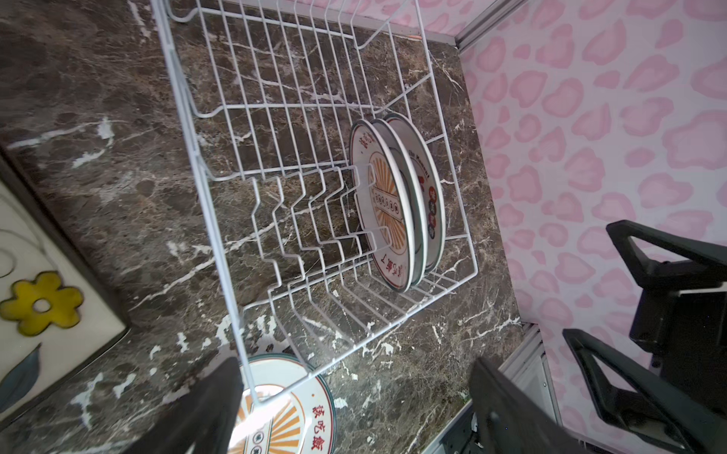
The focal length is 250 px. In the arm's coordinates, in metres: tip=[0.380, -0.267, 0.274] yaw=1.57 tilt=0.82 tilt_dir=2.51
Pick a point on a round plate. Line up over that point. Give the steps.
Round plate: pixel (286, 410)
Going straight down, the gripper lands at: (240, 302)
Offset right in the picture ≈ 0.060 m
Offset up in the picture ≈ -0.125 m
Picture right, in the arm's axes = (cos(yaw), sin(yaw)) = (cos(1.57), sin(1.57)) = (0.001, 1.000)
Picture up, in the arm's axes = (-sin(yaw), cos(yaw)) = (-1.000, 0.001)
Move = offset right × picture right + offset up × picture up = 0.060 × (0.001, 1.000) + (-0.125) × (-1.000, 0.001) = (0.125, 0.060) m
Goal = tip + move = (0.380, -0.267) + (0.125, 0.060) = (0.505, -0.207) m
Length of the move = √(0.125² + 0.060²) = 0.139 m
Lined up already (within 0.02 m)? 0.139 ≥ 0.02, so no
